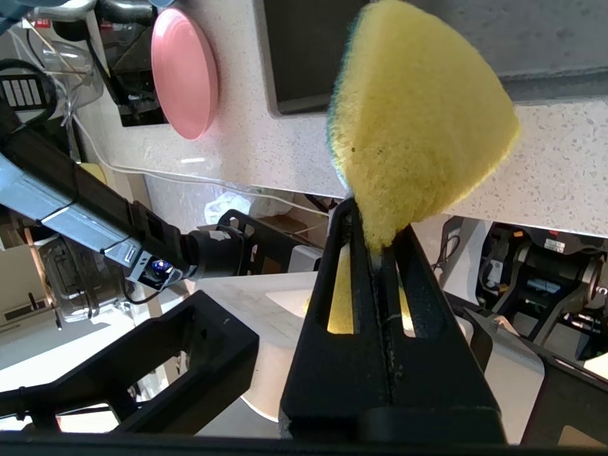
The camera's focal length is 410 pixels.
- Which is more close to camera, the point at (x=557, y=328) or the point at (x=296, y=179)?
- the point at (x=296, y=179)
- Which is more close to camera, the point at (x=32, y=362) or the point at (x=505, y=206)?
- the point at (x=505, y=206)
- Which is more close to camera, the point at (x=135, y=59) or the point at (x=221, y=365)?
- the point at (x=221, y=365)
- What's the distance from my viewpoint to the point at (x=606, y=202) (centimetres)?
- 28.1 cm
- Any idea how far the point at (x=296, y=179) is from the point at (x=606, y=202) (centimetres)?
- 36.2 cm
- Distance of the point at (x=135, y=59) relative to the point at (x=557, y=328) (centimetres)?
- 125.0 cm
